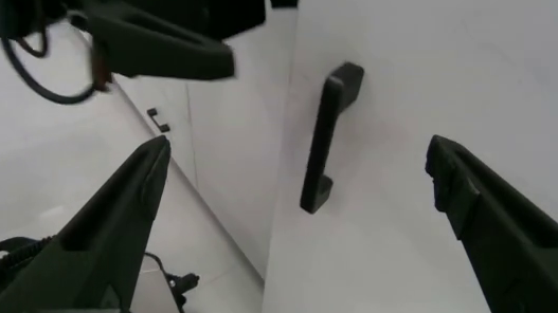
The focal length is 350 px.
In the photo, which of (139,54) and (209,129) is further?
(209,129)

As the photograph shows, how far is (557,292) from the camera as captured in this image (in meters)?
0.066

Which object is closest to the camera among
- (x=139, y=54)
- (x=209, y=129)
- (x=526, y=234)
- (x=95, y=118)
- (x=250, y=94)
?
(x=526, y=234)

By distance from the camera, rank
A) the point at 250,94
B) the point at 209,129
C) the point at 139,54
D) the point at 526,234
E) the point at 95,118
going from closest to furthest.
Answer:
the point at 526,234 < the point at 139,54 < the point at 250,94 < the point at 209,129 < the point at 95,118

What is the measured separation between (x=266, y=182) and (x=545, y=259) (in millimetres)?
470

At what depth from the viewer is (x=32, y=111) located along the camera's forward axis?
1.204 metres

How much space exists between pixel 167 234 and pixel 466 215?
2.821ft

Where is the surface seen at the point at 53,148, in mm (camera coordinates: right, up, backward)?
(-704, 25, -1071)

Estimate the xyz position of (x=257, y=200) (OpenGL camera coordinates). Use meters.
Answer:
(-0.036, -0.075, -0.589)

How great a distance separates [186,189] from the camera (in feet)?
3.188

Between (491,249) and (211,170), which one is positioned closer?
(491,249)

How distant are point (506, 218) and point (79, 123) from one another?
4.277ft

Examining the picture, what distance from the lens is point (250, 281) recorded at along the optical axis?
2.577 feet

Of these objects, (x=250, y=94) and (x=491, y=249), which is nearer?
(x=491, y=249)

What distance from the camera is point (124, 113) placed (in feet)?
3.968

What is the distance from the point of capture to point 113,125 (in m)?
1.160

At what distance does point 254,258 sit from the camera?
742 mm

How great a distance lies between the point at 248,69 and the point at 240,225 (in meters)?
0.384

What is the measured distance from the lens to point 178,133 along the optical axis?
86.8 centimetres

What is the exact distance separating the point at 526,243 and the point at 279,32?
1.084ft

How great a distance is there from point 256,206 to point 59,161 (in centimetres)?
75.8

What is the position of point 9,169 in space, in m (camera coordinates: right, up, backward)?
(-0.796, -0.039, -1.009)

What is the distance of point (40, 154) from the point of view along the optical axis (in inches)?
41.45
